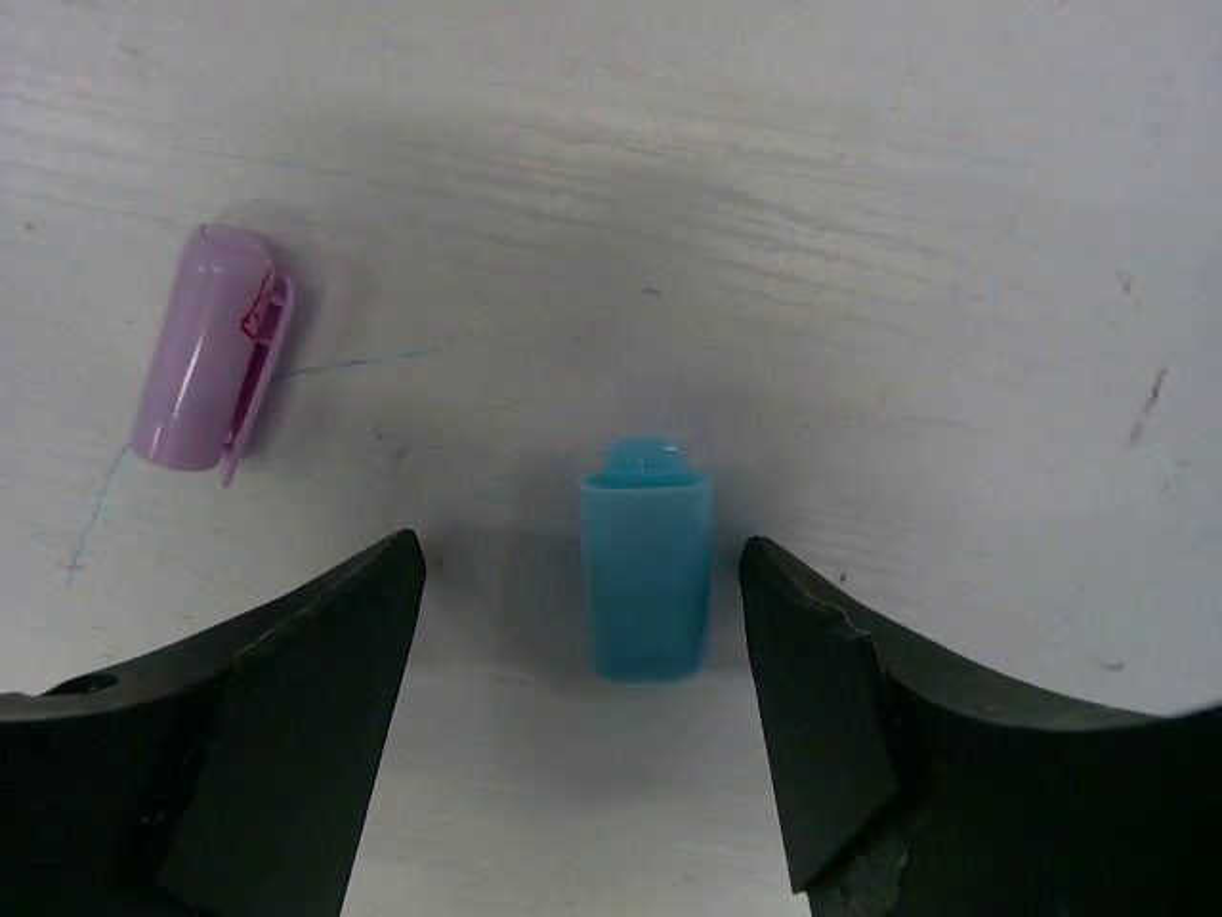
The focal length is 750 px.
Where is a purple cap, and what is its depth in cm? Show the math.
Pixel: (231, 304)
Edge pixels: (184, 469), (250, 233)
Apparent span = √((250 − 184)² + (469 − 233)²) = 245 px
True span ≈ 4.1 cm
Distance = focal length × true span / apparent span = 750 × 4.1 / 245 = 12.6 cm
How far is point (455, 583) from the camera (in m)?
0.15
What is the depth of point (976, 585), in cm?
15.1
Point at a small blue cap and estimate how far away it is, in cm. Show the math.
Pixel: (646, 507)
Edge pixels: (646, 438), (646, 681)
Apparent span = 681 − 438 = 243 px
True span ≈ 4.6 cm
Distance = focal length × true span / apparent span = 750 × 4.6 / 243 = 14.2 cm
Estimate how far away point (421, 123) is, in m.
0.13
